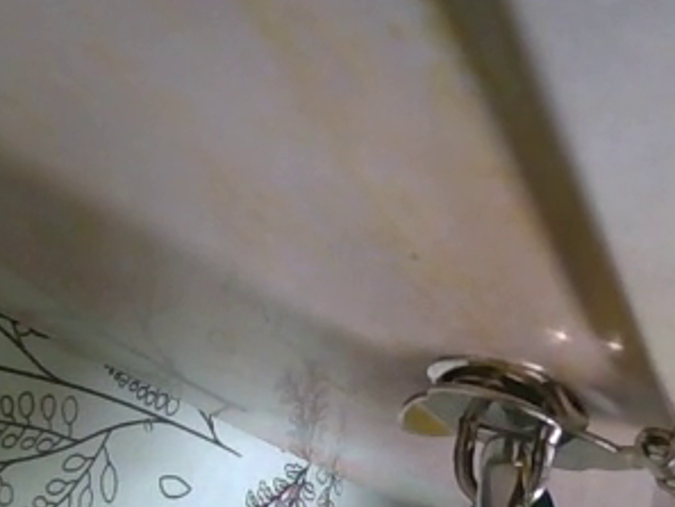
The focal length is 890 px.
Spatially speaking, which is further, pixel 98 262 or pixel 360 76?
pixel 98 262

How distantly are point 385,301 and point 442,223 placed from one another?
0.016 metres

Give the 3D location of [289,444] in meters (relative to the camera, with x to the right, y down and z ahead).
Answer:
(-0.007, 0.030, 0.142)

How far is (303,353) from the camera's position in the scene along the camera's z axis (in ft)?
0.320

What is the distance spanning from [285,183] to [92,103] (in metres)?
0.013

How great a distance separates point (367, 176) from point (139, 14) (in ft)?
0.058

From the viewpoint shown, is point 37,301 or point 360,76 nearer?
point 360,76

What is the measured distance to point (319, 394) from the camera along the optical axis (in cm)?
11.1

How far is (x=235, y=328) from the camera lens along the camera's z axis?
3.72 inches

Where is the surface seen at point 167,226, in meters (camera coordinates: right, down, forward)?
(-0.014, -0.002, 0.076)

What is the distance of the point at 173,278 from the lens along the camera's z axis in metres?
0.085

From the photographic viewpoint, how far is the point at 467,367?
0.282 feet

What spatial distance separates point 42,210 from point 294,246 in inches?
0.83

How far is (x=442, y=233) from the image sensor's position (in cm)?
6.6

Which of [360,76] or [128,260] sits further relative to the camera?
[128,260]

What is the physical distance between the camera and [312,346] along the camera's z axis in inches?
3.72

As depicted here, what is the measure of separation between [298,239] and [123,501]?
6.0 centimetres

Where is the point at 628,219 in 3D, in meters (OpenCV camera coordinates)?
(0.020, -0.002, 0.058)

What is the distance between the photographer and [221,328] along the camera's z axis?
3.75 inches

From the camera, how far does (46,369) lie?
0.107 metres
